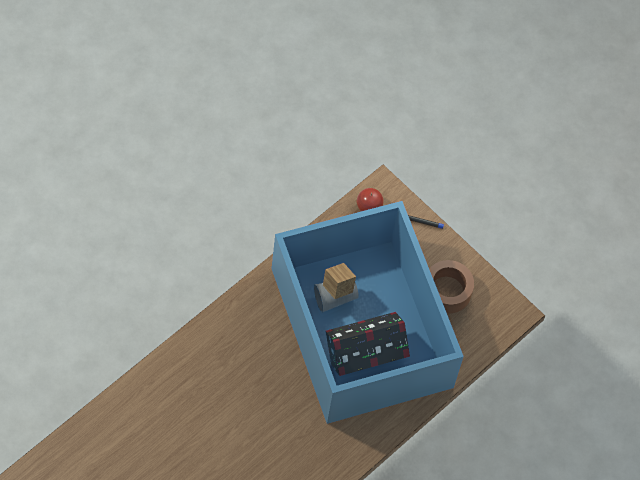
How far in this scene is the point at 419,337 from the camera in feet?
15.507

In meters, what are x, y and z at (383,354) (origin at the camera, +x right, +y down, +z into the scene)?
(0.141, 0.254, 4.636)

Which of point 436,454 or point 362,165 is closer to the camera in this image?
point 436,454

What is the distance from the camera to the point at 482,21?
6.022m

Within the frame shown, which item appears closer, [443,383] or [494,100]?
[443,383]

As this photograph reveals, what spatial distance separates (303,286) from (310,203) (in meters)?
0.961

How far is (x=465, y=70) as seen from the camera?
594.0 centimetres

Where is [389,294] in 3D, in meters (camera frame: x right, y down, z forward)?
(0.159, 0.124, 4.772)

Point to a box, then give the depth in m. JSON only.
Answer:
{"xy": [367, 343], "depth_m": 4.615}

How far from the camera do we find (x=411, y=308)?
4.759 meters

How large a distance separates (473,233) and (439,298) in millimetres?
1129

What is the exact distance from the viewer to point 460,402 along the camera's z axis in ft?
17.916

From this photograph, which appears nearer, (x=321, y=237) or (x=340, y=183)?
(x=321, y=237)

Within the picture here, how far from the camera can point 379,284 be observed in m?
4.782

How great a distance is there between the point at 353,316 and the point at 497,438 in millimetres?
853

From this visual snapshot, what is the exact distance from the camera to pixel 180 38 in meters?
5.924

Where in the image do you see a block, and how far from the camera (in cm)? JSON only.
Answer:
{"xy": [339, 281], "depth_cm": 464.7}

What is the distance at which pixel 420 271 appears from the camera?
4.645m

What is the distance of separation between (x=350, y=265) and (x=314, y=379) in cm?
31.6
